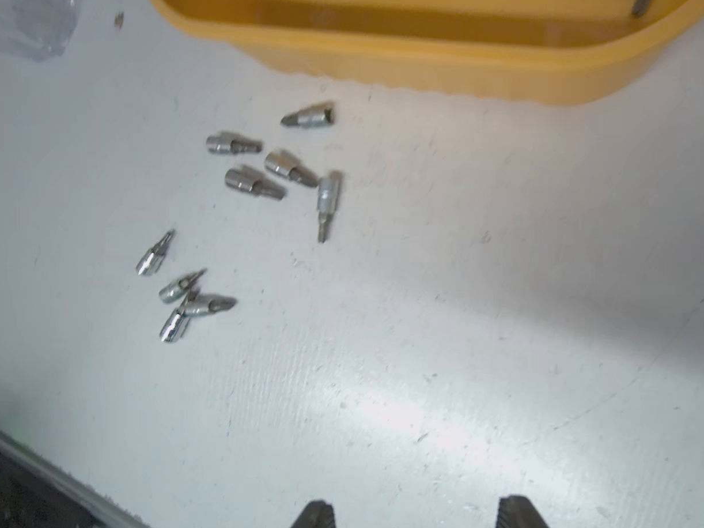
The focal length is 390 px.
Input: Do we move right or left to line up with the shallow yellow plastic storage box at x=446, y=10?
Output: Right.
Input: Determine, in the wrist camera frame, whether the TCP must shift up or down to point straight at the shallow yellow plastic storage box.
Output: Up.
